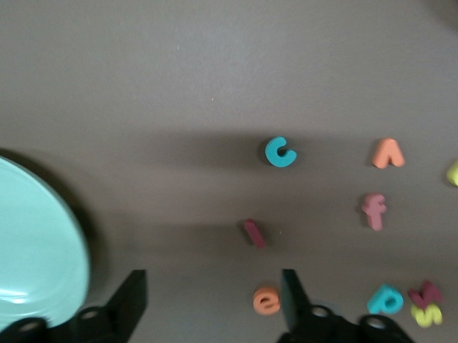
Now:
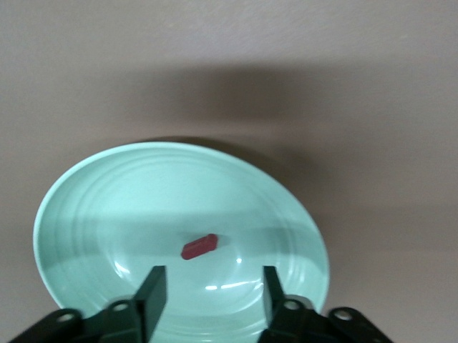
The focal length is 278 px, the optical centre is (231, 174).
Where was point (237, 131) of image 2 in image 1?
[32, 148]
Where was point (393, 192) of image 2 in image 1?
[146, 204]
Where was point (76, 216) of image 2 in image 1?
out of view
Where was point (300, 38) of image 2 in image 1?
[68, 92]
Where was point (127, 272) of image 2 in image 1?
out of view
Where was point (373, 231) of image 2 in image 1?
[138, 234]
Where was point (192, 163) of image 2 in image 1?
out of view
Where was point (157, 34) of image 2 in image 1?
out of view
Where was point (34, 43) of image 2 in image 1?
out of view
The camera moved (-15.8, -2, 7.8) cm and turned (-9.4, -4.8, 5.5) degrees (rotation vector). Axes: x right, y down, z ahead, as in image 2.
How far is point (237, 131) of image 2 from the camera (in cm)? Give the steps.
Same point in image 1: (32, 148)
Lens distortion: small
Corrected for the turn = (32, 148) rotated by (9.4, 4.8, -5.5) degrees = (58, 121)
Disparity in x = 58 - 237 = -179 px
Pixels from centre = 58 - 231 = -173 px
Depth = (focal length * move right - pixels from centre * move ahead) / disparity = (278 * (-15.8) - (-173) * 7.8) / (-179) = (-4392.4 - (-1349.4)) / (-179) = -3043 / (-179) = 17.0 cm
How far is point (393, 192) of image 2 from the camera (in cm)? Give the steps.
Same point in image 1: (146, 204)
Lens distortion: small
Corrected for the turn = (146, 204) rotated by (9.4, 4.8, -5.5) degrees = (172, 165)
Disparity in x = 172 - 393 = -221 px
Pixels from centre = 172 - 231 = -59 px
Depth = (focal length * move right - pixels from centre * move ahead) / disparity = (278 * (-15.8) - (-59) * 7.8) / (-221) = (-4392.4 - (-460.2)) / (-221) = -3932.2 / (-221) = 17.8 cm
